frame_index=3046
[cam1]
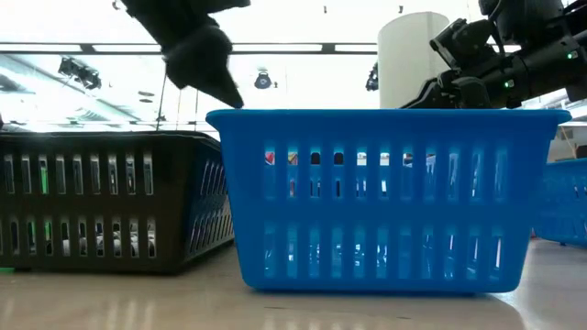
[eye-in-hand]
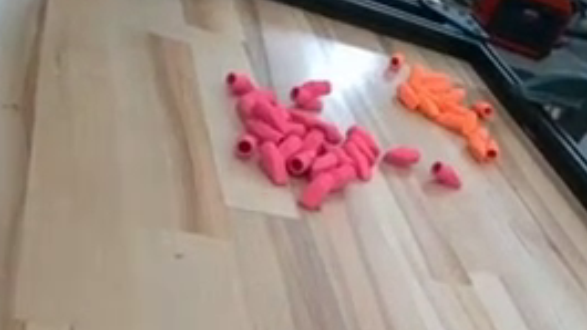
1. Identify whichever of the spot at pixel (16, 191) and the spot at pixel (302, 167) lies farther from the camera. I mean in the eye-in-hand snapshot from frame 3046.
spot at pixel (302, 167)
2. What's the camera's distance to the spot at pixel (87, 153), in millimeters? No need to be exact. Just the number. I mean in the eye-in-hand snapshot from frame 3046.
346
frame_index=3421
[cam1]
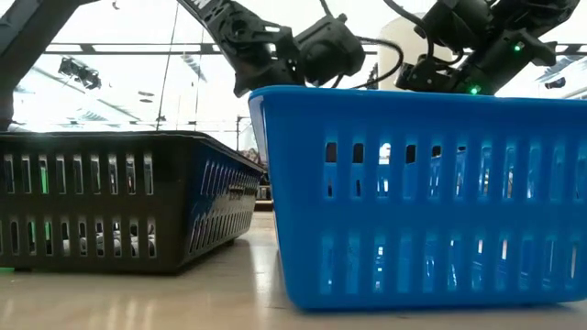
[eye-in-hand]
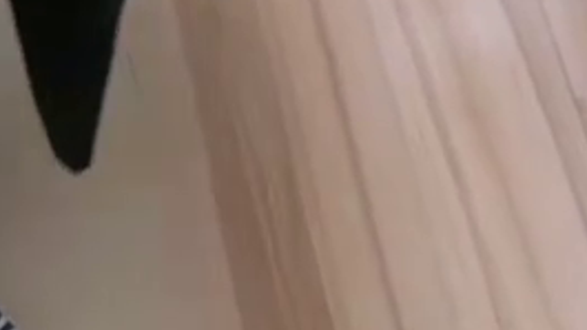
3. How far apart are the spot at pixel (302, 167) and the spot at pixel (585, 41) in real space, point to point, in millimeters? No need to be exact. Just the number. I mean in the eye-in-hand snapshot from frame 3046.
4096
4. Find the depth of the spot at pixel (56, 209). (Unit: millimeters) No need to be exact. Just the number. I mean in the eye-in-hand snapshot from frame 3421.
181
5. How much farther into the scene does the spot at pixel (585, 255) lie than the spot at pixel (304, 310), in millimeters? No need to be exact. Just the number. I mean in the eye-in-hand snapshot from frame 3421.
59
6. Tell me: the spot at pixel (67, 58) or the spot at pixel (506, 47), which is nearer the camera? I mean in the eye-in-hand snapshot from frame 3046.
spot at pixel (67, 58)
